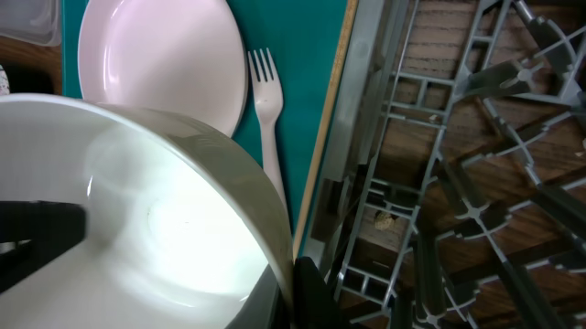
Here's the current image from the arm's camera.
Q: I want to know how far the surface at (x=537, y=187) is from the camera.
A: 0.170 m.
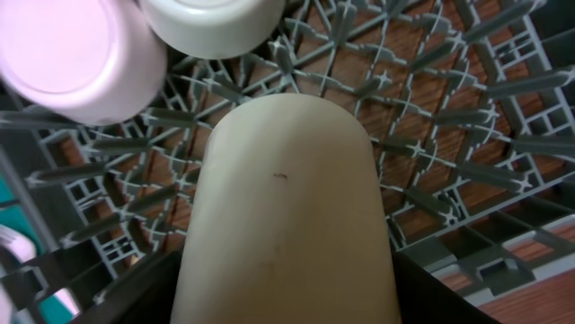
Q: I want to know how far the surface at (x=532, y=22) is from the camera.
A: 0.248 m.
